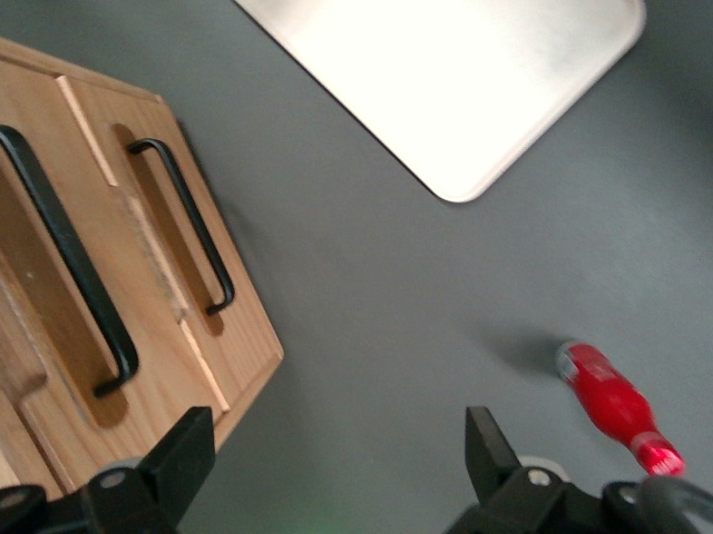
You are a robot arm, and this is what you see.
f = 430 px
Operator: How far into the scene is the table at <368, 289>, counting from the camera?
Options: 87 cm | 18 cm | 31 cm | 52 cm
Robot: 52 cm
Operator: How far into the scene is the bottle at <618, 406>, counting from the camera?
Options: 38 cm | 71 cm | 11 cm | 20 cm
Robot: 38 cm
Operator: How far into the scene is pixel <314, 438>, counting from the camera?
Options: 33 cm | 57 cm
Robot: 57 cm
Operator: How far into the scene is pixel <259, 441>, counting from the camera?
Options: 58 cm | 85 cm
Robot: 58 cm
